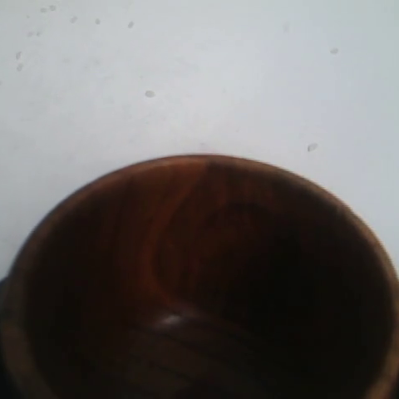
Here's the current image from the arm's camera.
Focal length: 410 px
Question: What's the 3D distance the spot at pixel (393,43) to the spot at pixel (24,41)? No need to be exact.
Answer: 18 centimeters

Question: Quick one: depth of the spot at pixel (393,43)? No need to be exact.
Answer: 19 centimeters

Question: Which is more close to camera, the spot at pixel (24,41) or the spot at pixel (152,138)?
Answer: the spot at pixel (152,138)

